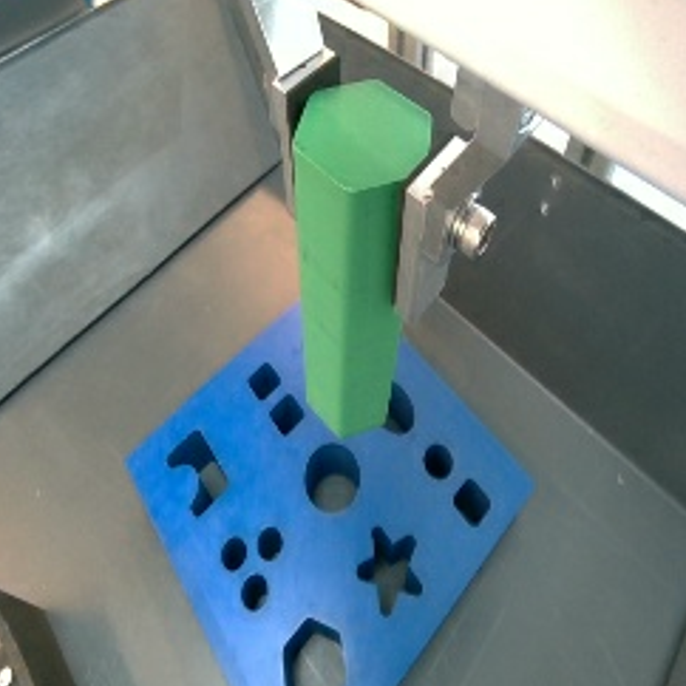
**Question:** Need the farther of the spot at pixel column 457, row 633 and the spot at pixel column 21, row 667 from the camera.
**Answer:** The more distant is the spot at pixel column 457, row 633.

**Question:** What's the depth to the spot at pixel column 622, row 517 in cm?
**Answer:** The depth is 36.7 centimeters.

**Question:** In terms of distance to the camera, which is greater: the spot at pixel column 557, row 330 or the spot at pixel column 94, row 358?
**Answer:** It would be the spot at pixel column 94, row 358.

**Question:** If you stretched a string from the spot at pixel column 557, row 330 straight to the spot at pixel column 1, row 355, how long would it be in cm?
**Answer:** Looks like 52.3 centimeters.

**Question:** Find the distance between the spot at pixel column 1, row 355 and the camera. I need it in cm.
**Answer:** Looks like 42.8 centimeters.

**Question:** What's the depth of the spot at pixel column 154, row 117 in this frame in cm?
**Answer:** Depth: 47.9 centimeters.

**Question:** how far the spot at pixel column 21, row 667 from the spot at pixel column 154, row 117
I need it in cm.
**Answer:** Straight line: 39.6 centimeters.

